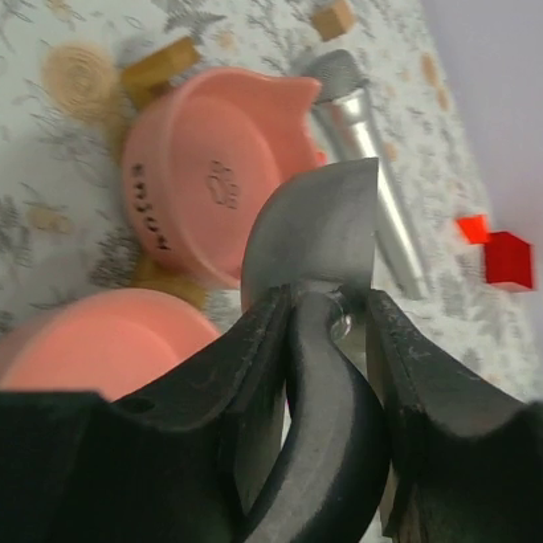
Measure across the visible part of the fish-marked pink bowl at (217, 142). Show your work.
True size ≈ 12.5 cm
Edges: (150, 255), (272, 77)
Apparent size = √((272 − 150)² + (255 − 77)²) = 216 px
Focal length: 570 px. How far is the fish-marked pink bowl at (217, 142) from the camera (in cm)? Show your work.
Distance from the camera = focal length × true size / apparent size = 570 × 12.5 / 216 = 33.0 cm
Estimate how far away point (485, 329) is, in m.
0.69
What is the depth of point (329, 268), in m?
0.15
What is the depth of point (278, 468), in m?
0.09
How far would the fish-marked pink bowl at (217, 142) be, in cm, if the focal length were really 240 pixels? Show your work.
Distance from the camera = focal length × true size / apparent size = 240 × 12.5 / 216 = 13.9 cm
